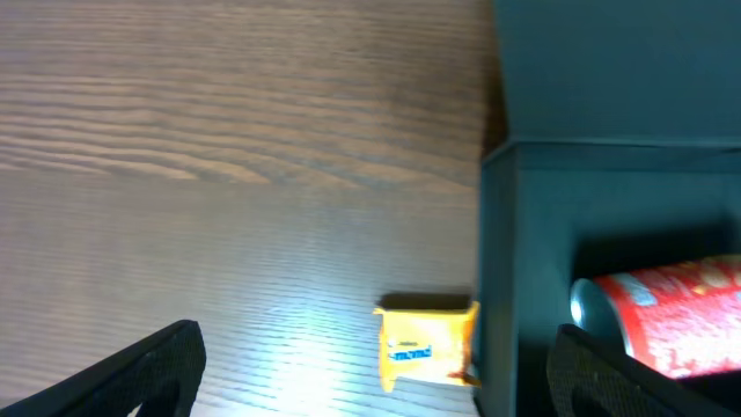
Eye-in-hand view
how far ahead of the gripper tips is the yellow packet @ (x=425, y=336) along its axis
12.5 centimeters
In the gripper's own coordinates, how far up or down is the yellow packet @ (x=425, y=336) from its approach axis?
down: 12.2 centimeters
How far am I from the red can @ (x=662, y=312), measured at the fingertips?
20.2 centimeters
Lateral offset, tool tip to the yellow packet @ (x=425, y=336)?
right: 3.7 centimeters
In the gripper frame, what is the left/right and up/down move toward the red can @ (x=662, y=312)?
right: 16.4 centimeters and down: 7.3 centimeters
